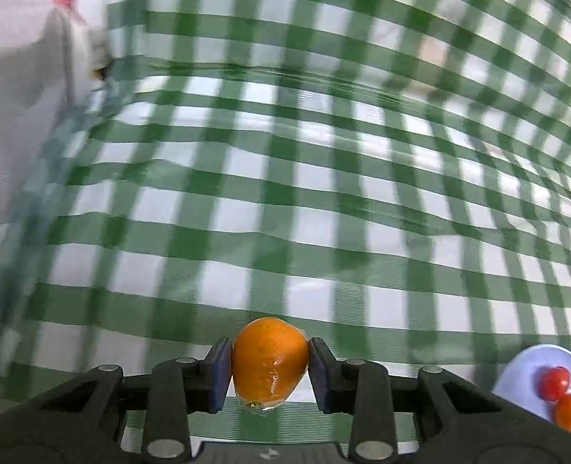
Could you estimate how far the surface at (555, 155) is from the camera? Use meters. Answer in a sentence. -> The surface at (555, 155) sits 0.420 meters from the camera.
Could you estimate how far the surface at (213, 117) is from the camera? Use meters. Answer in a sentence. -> The surface at (213, 117) sits 0.324 meters from the camera.
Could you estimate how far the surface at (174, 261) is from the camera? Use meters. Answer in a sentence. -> The surface at (174, 261) sits 0.233 meters from the camera.
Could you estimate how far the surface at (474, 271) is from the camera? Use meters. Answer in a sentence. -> The surface at (474, 271) sits 0.285 meters from the camera.
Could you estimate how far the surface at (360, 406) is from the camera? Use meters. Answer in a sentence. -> The surface at (360, 406) sits 0.074 meters from the camera.
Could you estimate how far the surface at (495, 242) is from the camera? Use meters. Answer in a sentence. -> The surface at (495, 242) sits 0.309 meters from the camera.
